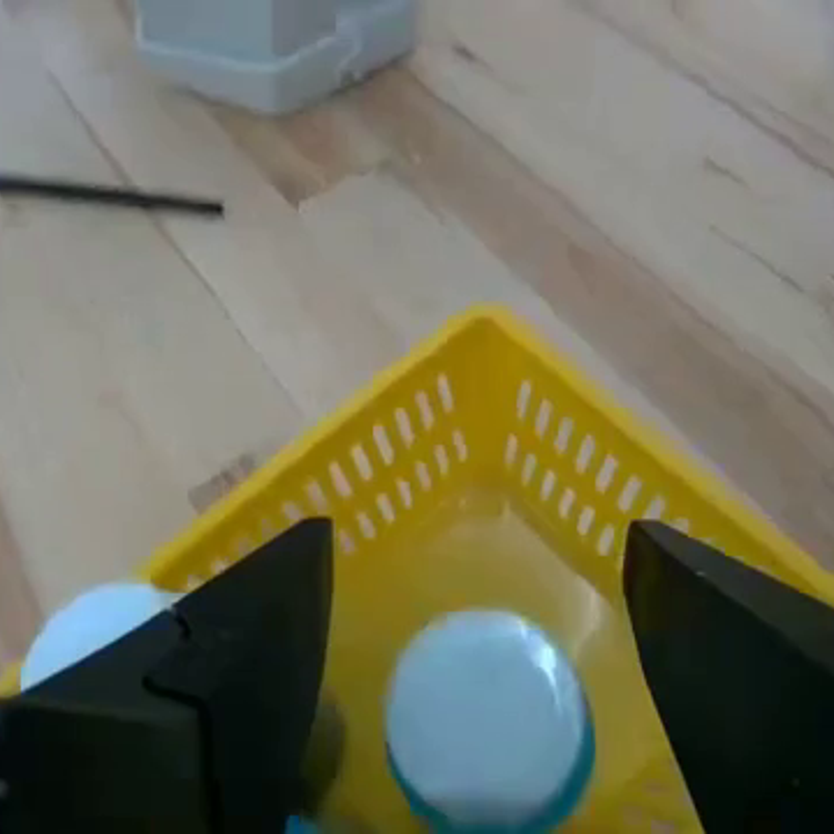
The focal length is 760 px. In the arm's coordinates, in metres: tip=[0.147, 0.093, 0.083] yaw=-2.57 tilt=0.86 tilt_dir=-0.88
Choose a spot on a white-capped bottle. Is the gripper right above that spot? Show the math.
White-capped bottle: pixel (478, 710)
Going straight down, the gripper lands at: (506, 673)
Offset right in the image ~ -0.002 m
Offset up in the image ~ -0.022 m
Image right, in the arm's axes = (cos(yaw), sin(yaw)) = (cos(-2.57), sin(-2.57)) = (-0.841, -0.541)
Image up, in the arm's axes = (-sin(yaw), cos(yaw)) = (0.541, -0.841)
Move = offset right * image right + offset up * image up = -0.002 * (-0.841, -0.541) + (-0.022) * (0.541, -0.841) = (-0.010, 0.020) m
Goal = tip + move = (0.147, 0.093) + (-0.010, 0.020) = (0.137, 0.113) m
Distance to move = sqrt((-0.010)**2 + 0.020**2) = 0.022 m
Lined up (within 0.02 m)? 0.022 >= 0.02, so no
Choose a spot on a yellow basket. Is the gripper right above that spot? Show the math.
Yellow basket: pixel (434, 429)
Going straight down, the gripper lands at: (506, 673)
Offset right in the image ~ -0.015 m
Offset up in the image ~ 0.056 m
Image right, in the arm's axes = (cos(yaw), sin(yaw)) = (cos(-2.57), sin(-2.57)) = (-0.841, -0.541)
Image up, in the arm's axes = (-sin(yaw), cos(yaw)) = (0.541, -0.841)
Move = offset right * image right + offset up * image up = -0.015 * (-0.841, -0.541) + 0.056 * (0.541, -0.841) = (0.043, -0.039) m
Goal = tip + move = (0.147, 0.093) + (0.043, -0.039) = (0.190, 0.054) m
Distance to move = sqrt(0.043**2 + (-0.039)**2) = 0.058 m
Lined up (within 0.02 m)? 0.058 >= 0.02, so no
